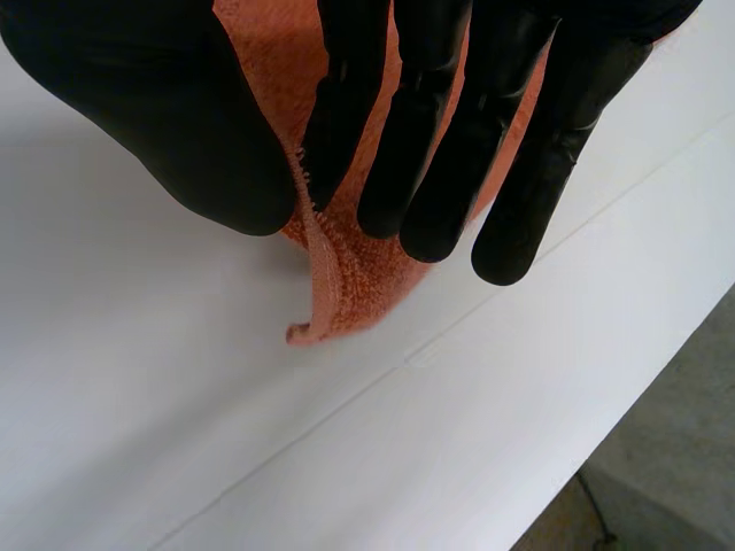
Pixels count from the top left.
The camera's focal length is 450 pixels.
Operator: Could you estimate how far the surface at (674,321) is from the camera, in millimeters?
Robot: The camera is 325 mm from the surface at (674,321).
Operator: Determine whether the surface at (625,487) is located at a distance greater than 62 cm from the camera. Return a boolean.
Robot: True
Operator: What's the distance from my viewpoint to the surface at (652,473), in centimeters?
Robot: Maybe 104.3 cm.
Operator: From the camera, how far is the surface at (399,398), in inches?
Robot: 8.7 in, roughly.
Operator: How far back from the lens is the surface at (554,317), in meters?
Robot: Somewhere near 0.267 m.
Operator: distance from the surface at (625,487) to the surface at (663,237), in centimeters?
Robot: They're about 109.4 cm apart.
